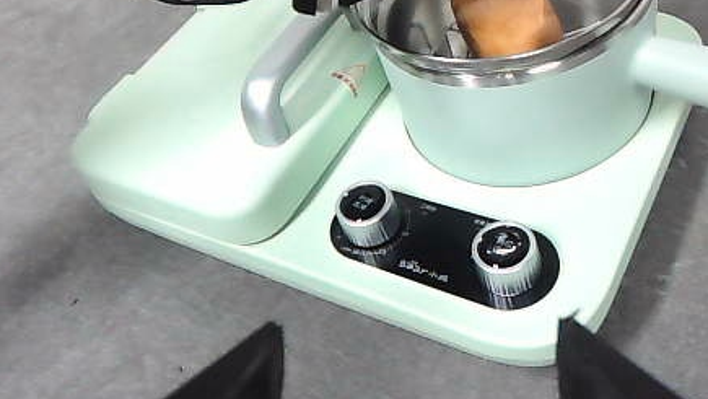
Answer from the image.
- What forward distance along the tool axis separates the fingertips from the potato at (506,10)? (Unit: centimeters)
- around 28.4 cm
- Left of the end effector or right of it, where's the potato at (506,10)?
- right
